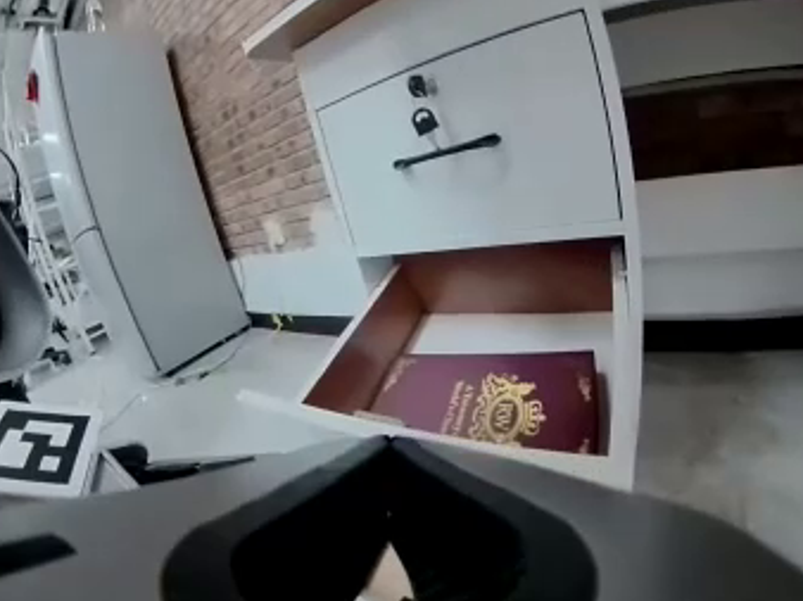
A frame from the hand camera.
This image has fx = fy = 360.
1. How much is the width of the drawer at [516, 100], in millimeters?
178 millimeters, roughly.
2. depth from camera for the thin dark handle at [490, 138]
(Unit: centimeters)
Maybe 29.4 centimeters.
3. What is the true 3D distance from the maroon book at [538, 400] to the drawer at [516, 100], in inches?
Close to 10.3 inches.
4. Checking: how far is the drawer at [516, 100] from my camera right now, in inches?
Somewhere near 11.1 inches.
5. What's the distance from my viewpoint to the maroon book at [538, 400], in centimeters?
29.3 centimeters or so.
